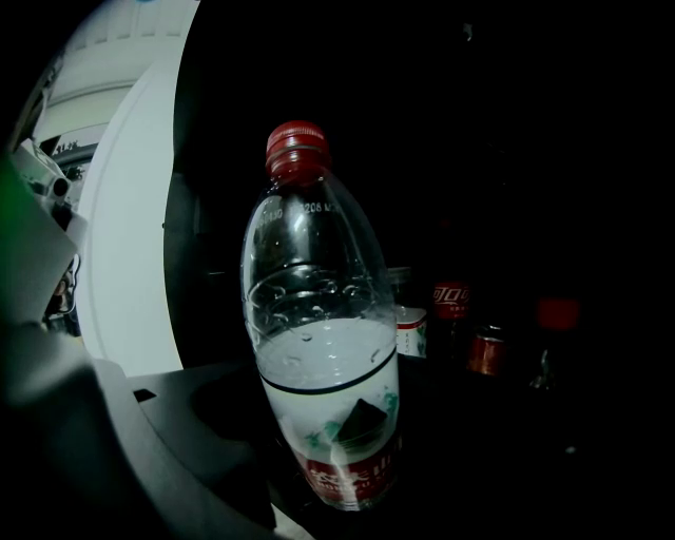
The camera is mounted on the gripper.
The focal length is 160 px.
[INFO] estimated depth of the small white bottle @ x=410, y=327: 15.3 cm.
[INFO] point x=447, y=312 or point x=313, y=153 farther away: Point x=447, y=312.
[INFO] camera range to the cola bottle @ x=450, y=311: 15.9 cm.
[INFO] point x=308, y=230 z distance from camera: 7.2 cm.
[INFO] point x=403, y=331 depth from viewpoint: 15.3 cm.
